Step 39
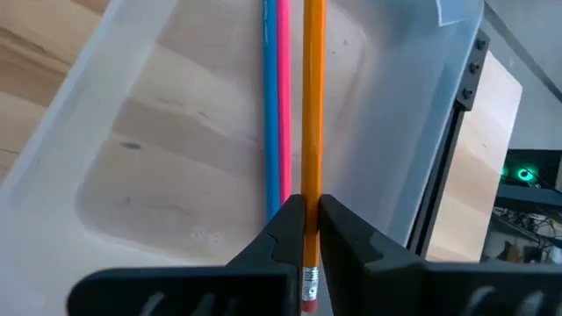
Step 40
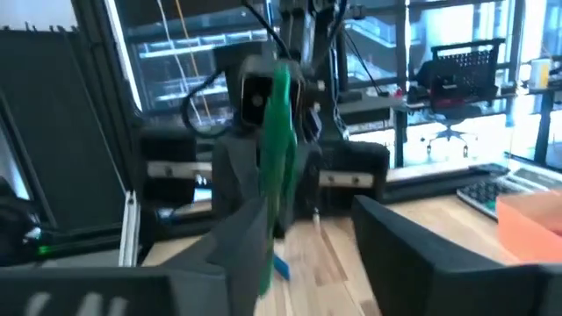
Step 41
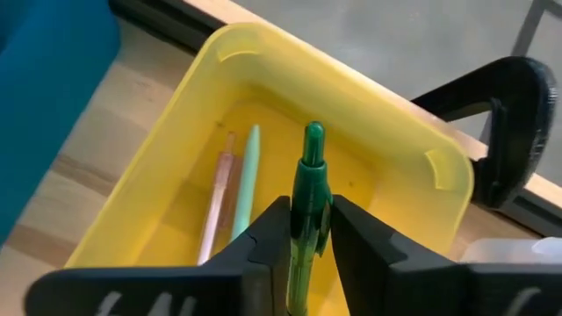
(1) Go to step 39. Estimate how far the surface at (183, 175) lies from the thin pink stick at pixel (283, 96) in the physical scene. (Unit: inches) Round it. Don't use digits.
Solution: three inches
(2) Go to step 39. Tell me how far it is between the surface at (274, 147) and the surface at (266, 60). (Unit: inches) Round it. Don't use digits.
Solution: two inches
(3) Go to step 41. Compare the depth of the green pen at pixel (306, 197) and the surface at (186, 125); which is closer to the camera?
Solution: the green pen at pixel (306, 197)
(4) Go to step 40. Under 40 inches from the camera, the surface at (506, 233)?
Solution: yes
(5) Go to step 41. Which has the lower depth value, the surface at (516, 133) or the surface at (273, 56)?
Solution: the surface at (273, 56)
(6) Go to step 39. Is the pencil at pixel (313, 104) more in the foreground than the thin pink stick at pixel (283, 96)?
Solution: yes
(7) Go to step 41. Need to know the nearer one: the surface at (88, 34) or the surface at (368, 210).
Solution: the surface at (88, 34)
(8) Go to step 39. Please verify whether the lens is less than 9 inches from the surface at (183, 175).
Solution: yes
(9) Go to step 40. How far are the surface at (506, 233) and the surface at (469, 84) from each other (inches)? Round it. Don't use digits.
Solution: eighty-four inches
